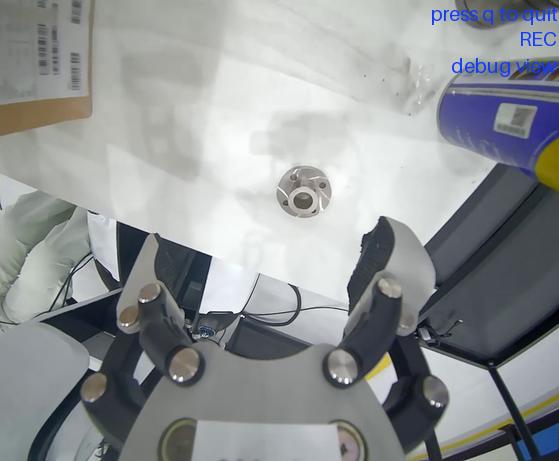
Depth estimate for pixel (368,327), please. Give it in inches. Approx. 2.7 inches
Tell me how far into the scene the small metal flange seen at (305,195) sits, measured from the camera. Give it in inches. Approx. 8.1 inches
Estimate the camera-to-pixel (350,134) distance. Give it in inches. Approx. 7.3 inches
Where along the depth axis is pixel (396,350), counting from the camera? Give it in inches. Approx. 3.0 inches
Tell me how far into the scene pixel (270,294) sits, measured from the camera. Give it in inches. Approx. 47.7 inches
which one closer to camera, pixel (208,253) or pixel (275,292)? Pixel (208,253)
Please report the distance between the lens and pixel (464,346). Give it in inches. Approx. 22.4 inches
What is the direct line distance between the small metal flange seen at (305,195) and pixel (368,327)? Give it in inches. Approx. 6.0 inches
